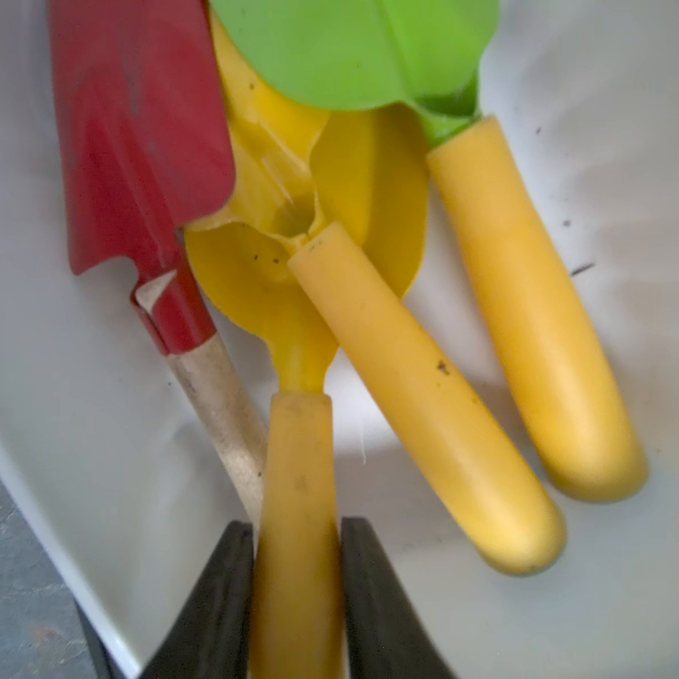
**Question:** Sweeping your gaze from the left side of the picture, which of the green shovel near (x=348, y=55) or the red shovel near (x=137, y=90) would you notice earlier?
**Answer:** the red shovel

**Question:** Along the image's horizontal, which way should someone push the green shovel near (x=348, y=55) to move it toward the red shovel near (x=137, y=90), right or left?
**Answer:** left

